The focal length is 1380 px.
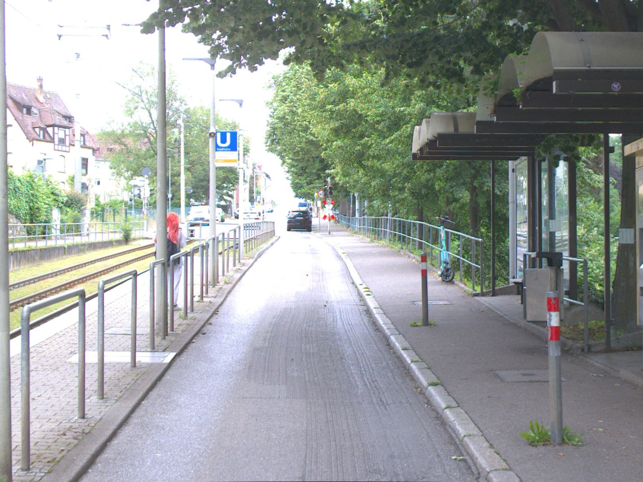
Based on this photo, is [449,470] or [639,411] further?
[639,411]

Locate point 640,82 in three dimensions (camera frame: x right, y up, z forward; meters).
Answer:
(2.20, 1.09, 9.49)

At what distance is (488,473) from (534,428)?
1.22 meters

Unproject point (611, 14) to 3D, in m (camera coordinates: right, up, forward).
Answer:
(3.35, 2.61, 15.92)

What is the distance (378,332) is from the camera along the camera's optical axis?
1782 centimetres

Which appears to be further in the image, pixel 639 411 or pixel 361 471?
pixel 639 411

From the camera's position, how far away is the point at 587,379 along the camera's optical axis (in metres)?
12.1

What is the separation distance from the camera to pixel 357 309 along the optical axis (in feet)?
70.2

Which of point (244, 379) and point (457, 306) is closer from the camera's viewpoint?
point (244, 379)

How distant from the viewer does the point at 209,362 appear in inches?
557

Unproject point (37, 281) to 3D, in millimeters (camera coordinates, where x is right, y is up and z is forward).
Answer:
(-8633, -1220, 41853)

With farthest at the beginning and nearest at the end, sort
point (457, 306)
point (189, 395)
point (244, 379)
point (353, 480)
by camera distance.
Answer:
point (457, 306) → point (244, 379) → point (189, 395) → point (353, 480)

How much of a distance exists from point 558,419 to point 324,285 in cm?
1638

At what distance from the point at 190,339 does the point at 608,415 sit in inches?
274

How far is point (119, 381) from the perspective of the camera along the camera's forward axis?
39.2 ft

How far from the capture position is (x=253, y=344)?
1584 centimetres

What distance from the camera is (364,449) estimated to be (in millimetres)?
9055

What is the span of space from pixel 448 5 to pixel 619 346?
8118mm

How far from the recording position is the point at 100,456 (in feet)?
27.5

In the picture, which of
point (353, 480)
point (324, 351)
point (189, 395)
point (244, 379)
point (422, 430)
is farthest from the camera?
point (324, 351)

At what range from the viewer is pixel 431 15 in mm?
17305

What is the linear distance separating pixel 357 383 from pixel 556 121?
2.94m

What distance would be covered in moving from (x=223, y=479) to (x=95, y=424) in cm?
206
